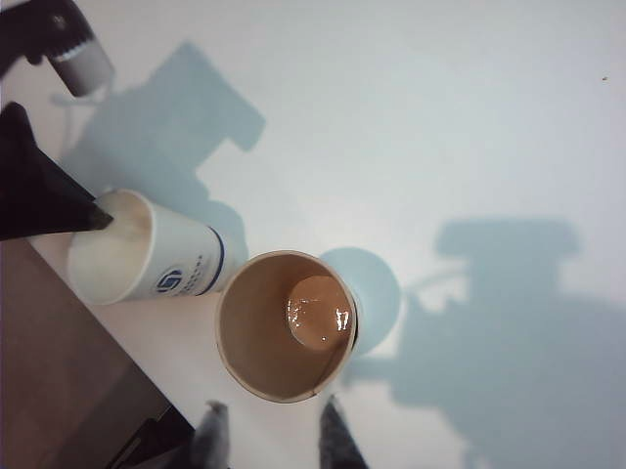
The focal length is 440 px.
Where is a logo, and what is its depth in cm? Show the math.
Pixel: (170, 280)
Opposite edges: (158, 292), (180, 270)
Size in pixels = √((180 - 158)² + (292 - 270)²) = 31 px
Actual size ≈ 1.9 cm
Depth = focal length × actual size / size in pixels = 440 × 1.9 / 31 = 27.0 cm
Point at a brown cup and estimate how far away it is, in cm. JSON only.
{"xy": [281, 370], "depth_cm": 25.9}
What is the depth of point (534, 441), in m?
0.293
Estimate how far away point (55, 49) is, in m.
0.193
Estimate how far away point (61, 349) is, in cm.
123.5
